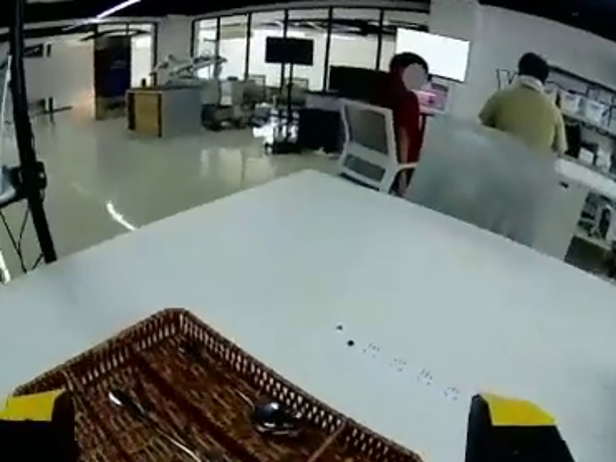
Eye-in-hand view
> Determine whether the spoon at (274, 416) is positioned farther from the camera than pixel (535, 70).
No
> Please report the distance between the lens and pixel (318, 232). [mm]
748mm
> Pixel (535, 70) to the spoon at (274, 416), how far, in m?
2.421m
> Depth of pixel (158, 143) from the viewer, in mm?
4573mm
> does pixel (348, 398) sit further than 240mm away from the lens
Yes
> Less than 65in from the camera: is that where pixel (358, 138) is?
No
